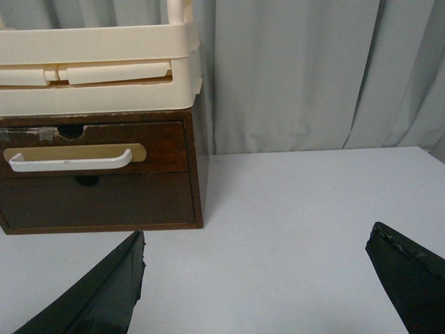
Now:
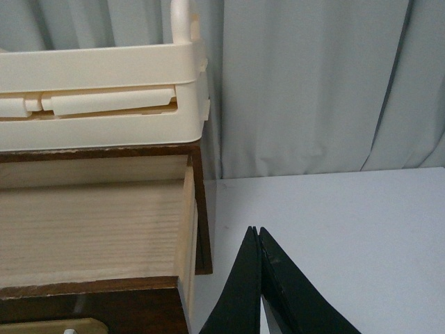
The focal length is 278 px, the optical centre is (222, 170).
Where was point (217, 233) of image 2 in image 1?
[209, 201]
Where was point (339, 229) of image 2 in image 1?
[318, 198]
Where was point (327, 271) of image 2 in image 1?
[305, 231]
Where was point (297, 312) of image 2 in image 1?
on the gripper
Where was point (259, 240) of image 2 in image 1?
on the gripper
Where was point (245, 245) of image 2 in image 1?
on the gripper
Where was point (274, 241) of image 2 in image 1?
on the gripper
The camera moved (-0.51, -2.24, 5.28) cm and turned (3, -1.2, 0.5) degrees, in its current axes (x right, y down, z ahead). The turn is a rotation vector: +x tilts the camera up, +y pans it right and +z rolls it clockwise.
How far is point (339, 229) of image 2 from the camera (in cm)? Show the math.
Same point in image 1: (318, 198)
Lens distortion: small
Without the rotation = (318, 198) rotated by (-3, 1.2, -0.5) degrees = (326, 212)
Parallax in y = 212 - 229 = -17 px
Pixels from centre = 212 - 170 = 42 px
Depth = (focal length × move down - pixels from centre × move ahead) / parallax = (278 × (-2.24) - 42 × 5.28) / (-17) = (-622.72 - 221.76) / (-17) = -844.48 / (-17) = 49.7 cm
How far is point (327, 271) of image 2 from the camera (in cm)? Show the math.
Same point in image 1: (305, 231)
Lens distortion: small
Without the rotation = (305, 231) rotated by (-3, 1.2, -0.5) degrees = (313, 246)
Parallax in y = 246 - 271 = -25 px
Pixels from centre = 246 - 170 = 76 px
Depth = (focal length × move down - pixels from centre × move ahead) / parallax = (278 × (-2.24) - 76 × 5.28) / (-25) = (-622.72 - 401.28) / (-25) = -1024 / (-25) = 41.0 cm
